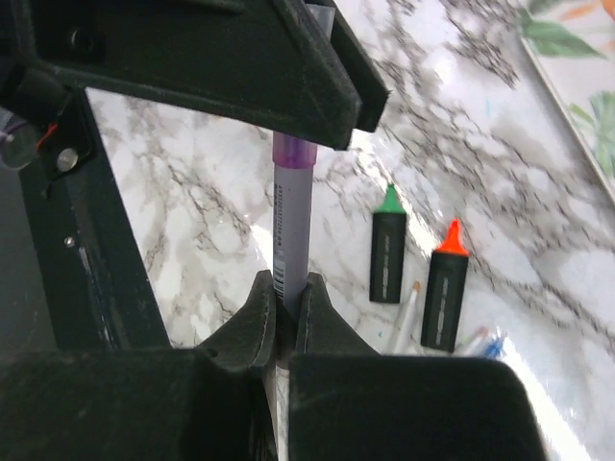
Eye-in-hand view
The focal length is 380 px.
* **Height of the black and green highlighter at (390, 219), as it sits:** 17 mm
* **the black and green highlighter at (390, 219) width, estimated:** 25 mm
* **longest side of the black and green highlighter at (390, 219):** 96 mm
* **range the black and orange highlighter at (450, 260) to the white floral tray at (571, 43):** 205 mm
